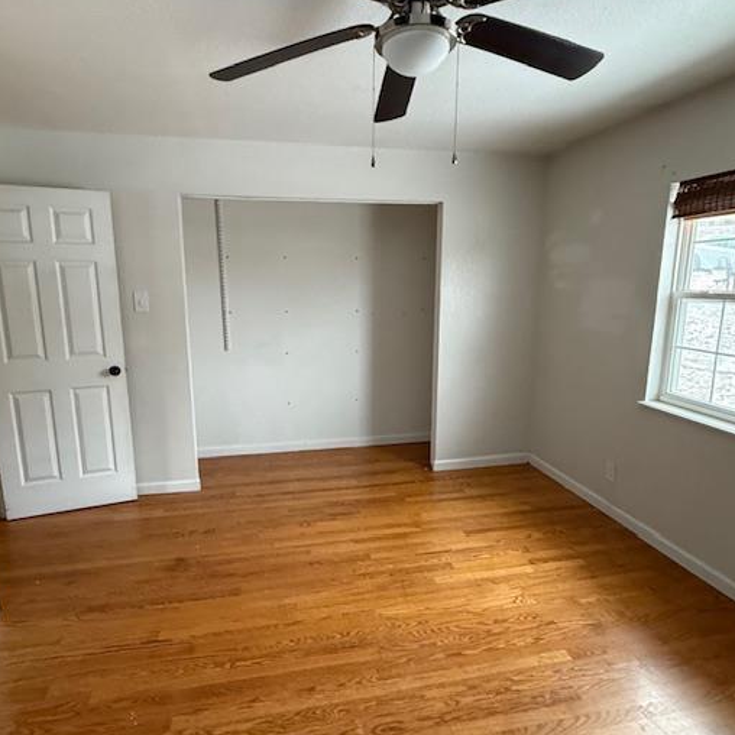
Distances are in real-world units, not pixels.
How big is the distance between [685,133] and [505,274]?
4.44 ft

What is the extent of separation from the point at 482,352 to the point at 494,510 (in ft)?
3.90

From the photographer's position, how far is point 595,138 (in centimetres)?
295

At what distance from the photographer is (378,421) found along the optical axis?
14.1 feet

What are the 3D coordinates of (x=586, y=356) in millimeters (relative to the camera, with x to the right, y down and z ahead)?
(1459, -68, 3126)

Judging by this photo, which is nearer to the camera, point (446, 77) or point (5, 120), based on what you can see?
point (446, 77)

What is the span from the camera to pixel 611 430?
292 centimetres

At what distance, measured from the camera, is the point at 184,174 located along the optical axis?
2968 millimetres

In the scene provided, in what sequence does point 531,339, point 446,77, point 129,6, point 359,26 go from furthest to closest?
point 531,339, point 446,77, point 129,6, point 359,26

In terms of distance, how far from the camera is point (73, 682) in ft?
5.42

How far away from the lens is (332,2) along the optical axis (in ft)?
5.08

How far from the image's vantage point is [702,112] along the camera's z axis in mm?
2270

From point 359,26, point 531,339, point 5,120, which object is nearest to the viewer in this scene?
point 359,26

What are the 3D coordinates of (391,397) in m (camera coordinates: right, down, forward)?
(0.22, 0.28, 4.28)

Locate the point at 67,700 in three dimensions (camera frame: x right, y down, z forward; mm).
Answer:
(-1055, 1172, 1576)

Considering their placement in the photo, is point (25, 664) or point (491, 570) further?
point (491, 570)

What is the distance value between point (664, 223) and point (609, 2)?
1283 mm

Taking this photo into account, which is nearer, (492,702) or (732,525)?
(492,702)

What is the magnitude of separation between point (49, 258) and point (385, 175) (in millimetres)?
2182

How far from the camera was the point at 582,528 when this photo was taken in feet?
9.10

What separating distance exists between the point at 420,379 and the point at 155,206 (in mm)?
2558

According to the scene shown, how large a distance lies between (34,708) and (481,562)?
1.97 metres

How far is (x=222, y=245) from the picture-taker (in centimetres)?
371
